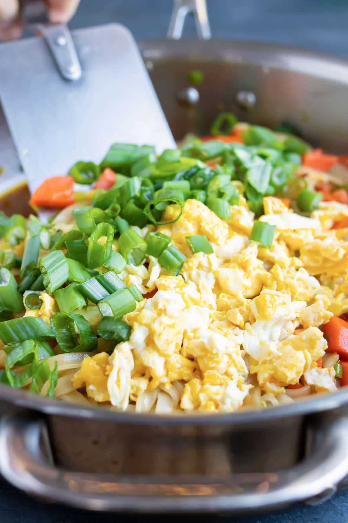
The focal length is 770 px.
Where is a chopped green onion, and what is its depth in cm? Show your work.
Position in the image: (124, 156)
Opposite edges: (101, 164), (154, 147)
Span in the image = √((154 − 101)² + (164 − 147)²) = 56 px
Actual span ≈ 3.6 cm
Distance = focal length × actual span / span in the image = 770 × 3.6 / 56 = 49.5 cm
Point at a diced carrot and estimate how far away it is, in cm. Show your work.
Position in the image: (54, 192)
Opposite edges: (29, 201), (73, 186)
Span in the image = √((73 − 29)² + (201 − 186)²) = 46 px
Actual span ≈ 3.0 cm
Distance = focal length × actual span / span in the image = 770 × 3.0 / 46 = 50.2 cm
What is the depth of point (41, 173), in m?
0.513
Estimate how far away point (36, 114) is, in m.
0.531
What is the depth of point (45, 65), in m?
0.545
